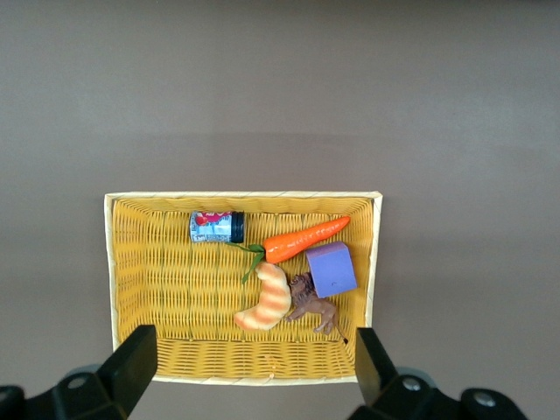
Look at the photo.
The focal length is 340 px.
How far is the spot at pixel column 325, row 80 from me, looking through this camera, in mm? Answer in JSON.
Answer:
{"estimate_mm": 520}
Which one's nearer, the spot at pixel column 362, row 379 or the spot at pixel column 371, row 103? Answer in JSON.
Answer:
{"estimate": "spot at pixel column 362, row 379"}
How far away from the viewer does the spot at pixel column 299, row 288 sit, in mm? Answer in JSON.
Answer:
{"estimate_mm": 530}
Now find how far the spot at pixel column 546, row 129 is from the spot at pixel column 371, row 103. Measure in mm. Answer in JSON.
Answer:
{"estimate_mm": 286}
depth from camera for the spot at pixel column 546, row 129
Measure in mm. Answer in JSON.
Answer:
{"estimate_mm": 536}
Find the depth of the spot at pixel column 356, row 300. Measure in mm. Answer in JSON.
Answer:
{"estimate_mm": 523}
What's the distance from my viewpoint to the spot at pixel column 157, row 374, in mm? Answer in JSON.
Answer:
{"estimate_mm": 508}
